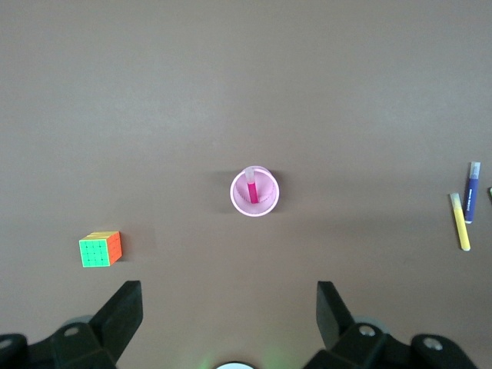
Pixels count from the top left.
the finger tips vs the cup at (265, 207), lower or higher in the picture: Lower.
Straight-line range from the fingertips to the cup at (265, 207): 0.42 meters.
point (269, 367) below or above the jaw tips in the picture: Below.
